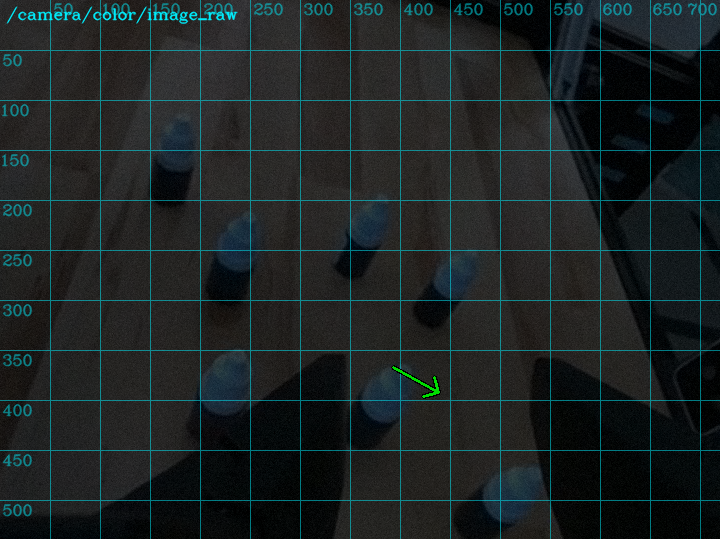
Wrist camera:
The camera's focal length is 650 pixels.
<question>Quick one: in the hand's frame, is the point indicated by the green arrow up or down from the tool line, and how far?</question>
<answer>10.6 cm down</answer>
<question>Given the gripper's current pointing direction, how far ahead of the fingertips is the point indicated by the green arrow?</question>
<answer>18.2 cm</answer>
